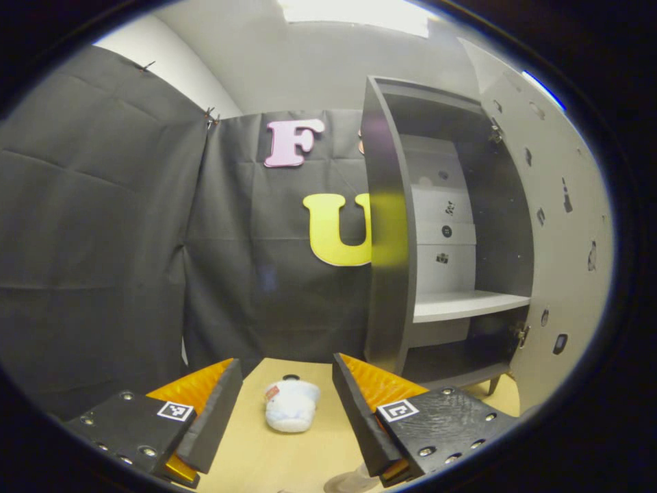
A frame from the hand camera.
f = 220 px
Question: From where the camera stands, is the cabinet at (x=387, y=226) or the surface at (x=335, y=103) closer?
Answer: The cabinet at (x=387, y=226), I think.

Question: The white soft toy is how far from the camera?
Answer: Approximately 14.2in.

